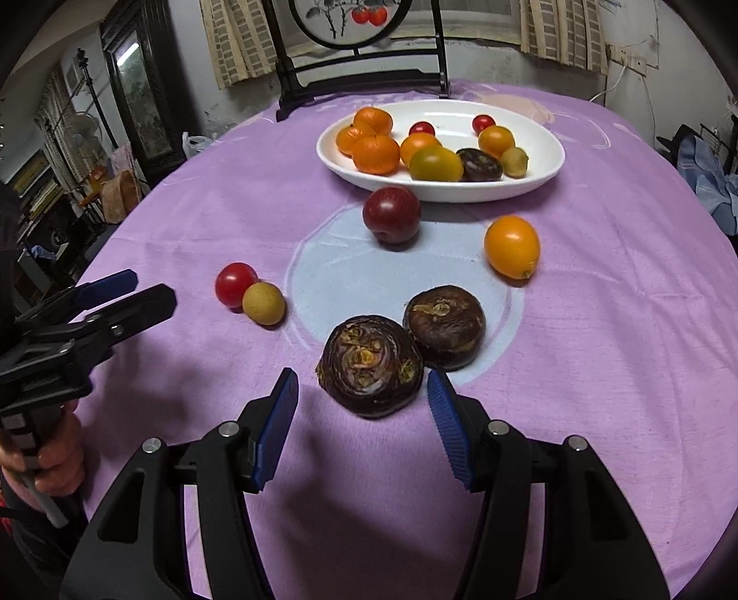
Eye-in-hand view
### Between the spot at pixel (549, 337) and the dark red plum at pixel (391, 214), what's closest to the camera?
the spot at pixel (549, 337)

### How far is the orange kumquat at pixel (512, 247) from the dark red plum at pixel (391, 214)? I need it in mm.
75 mm

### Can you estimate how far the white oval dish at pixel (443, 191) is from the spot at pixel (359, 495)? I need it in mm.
183 mm

